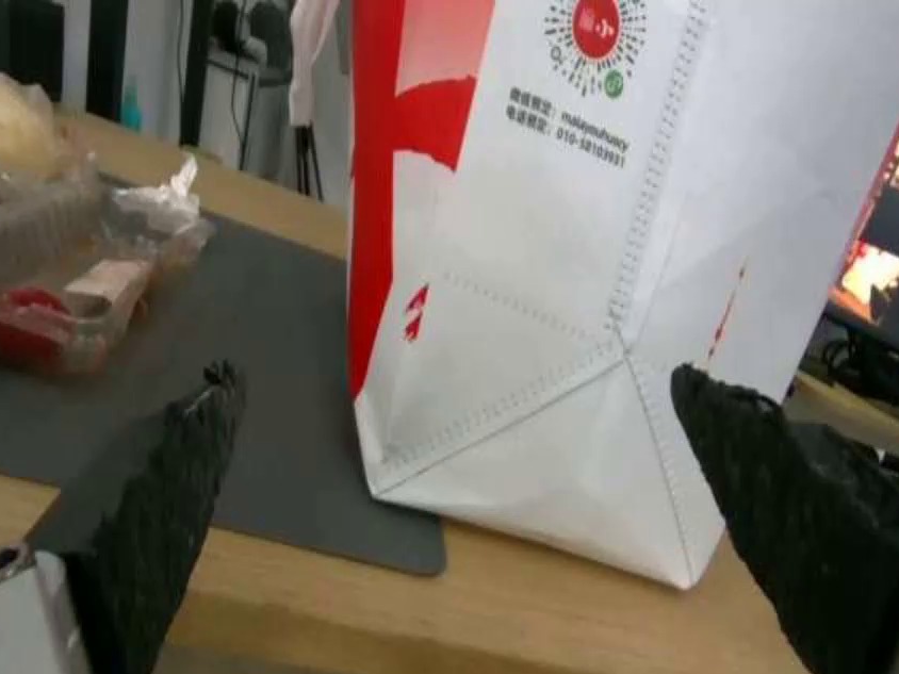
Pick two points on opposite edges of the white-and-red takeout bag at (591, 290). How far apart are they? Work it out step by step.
Actual size ≈ 24.8 cm
Endpoints: (350, 287), (826, 294)
Size in the image = sqrt((826 - 350)^2 + (294 - 287)^2) = 476 px
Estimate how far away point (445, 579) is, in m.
0.273
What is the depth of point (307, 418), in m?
0.321
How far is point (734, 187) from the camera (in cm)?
24.0
